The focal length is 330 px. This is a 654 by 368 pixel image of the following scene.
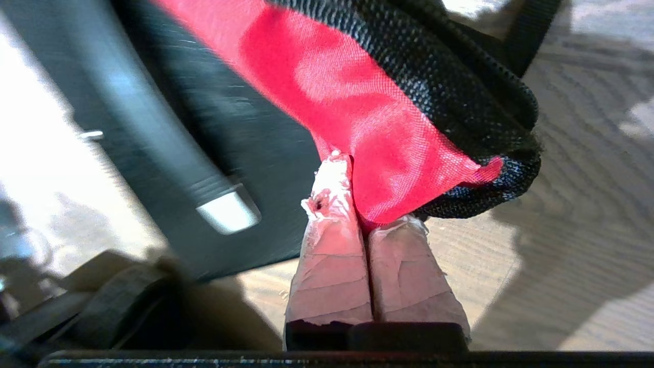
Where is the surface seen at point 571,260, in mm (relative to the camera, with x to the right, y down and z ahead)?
(251, 78, 339)

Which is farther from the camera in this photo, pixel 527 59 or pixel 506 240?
pixel 506 240

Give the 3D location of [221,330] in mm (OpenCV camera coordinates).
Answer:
(-178, 240, 546)

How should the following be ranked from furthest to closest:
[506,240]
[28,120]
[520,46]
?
[28,120], [506,240], [520,46]

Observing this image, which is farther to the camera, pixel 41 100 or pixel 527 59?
pixel 41 100

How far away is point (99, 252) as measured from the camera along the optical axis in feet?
1.774

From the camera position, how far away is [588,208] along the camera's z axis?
31.1 centimetres

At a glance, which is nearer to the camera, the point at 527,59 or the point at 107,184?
the point at 527,59

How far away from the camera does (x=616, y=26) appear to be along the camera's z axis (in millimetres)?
247

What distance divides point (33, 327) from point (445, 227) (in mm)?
504

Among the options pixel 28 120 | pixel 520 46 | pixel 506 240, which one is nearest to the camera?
pixel 520 46

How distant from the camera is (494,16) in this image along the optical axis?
0.259 m

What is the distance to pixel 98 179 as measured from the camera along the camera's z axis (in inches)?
18.10

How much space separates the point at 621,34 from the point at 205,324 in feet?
2.051

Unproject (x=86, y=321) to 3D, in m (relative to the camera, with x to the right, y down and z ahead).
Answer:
(-0.302, 0.169, 0.406)

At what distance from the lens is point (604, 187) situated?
0.299m

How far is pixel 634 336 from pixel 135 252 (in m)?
0.660

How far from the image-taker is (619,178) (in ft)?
0.960

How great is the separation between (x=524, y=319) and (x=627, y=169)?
0.660 ft

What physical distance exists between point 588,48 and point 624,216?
16.4cm

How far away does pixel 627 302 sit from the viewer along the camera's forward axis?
0.344m

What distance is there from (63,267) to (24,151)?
9.31 inches

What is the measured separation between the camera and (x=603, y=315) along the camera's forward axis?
1.177 ft
